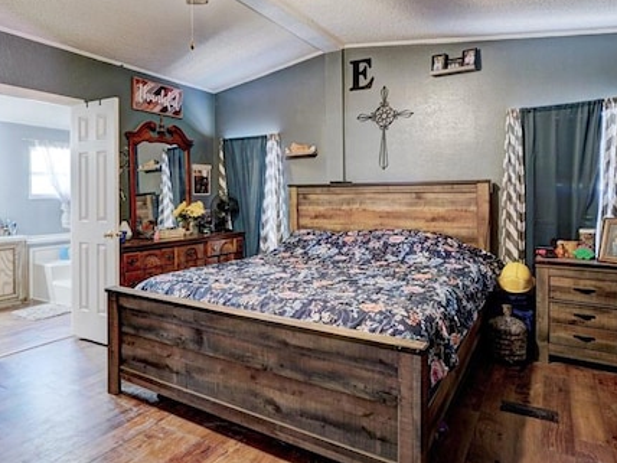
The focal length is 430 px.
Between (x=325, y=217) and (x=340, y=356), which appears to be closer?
(x=340, y=356)

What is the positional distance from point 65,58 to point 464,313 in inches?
153

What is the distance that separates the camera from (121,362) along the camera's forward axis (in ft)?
9.53

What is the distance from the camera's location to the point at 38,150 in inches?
240

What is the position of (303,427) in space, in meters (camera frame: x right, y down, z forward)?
(-0.02, 0.93, 2.12)

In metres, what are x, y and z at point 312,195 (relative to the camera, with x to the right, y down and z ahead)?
(0.04, -0.39, 4.61)

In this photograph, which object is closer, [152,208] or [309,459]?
[309,459]

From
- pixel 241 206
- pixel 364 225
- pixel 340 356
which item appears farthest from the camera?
pixel 241 206

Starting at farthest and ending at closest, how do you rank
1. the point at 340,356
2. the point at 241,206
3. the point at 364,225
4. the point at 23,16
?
1. the point at 241,206
2. the point at 364,225
3. the point at 23,16
4. the point at 340,356

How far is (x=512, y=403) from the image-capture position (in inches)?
105

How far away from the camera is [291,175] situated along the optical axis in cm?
491

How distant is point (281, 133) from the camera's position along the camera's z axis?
16.2 feet

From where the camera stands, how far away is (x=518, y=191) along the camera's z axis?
3.66 metres

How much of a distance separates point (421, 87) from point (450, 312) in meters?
2.57

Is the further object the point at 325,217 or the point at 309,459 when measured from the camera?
the point at 325,217

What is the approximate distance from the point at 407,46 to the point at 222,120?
8.06ft

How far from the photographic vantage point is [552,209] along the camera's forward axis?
3.57m

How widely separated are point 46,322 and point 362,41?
432 centimetres

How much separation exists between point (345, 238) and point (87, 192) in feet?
7.73

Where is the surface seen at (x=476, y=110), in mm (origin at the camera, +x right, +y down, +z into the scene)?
(1547, -1117, 3860)

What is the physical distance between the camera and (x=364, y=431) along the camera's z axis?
6.35 ft

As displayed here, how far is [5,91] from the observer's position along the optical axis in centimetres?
347

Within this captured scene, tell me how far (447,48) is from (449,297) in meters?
2.66
